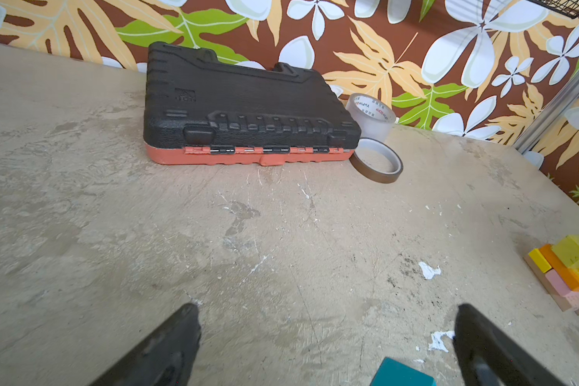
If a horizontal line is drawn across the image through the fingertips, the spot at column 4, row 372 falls below it.
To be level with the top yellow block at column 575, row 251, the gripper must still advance 18.3 cm.
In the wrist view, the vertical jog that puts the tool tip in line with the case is 1.4 cm up.
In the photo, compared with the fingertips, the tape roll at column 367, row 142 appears higher.
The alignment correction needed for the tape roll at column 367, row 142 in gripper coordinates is 7.7 cm right and 7.0 cm down.
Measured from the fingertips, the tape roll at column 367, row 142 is 37.5 cm away.
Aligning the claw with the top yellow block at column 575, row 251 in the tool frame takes 31.6 cm right and 14.0 cm down.
